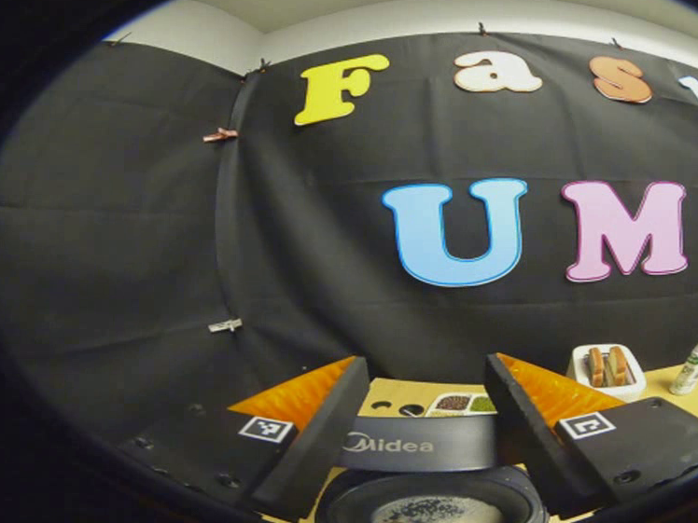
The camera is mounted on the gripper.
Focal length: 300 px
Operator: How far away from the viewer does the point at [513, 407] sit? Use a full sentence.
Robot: The point at [513, 407] has a depth from the camera of 3.5 in.
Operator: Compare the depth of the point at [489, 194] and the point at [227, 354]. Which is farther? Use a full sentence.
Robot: From the camera's viewpoint, the farther of the point at [489, 194] and the point at [227, 354] is the point at [227, 354].
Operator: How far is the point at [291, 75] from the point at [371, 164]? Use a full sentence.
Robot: The estimated distance from the point at [371, 164] to the point at [291, 75] is 20.0 in.
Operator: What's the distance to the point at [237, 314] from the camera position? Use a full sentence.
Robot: From the viewpoint of this photo, the point at [237, 314] is 36.5 in away.
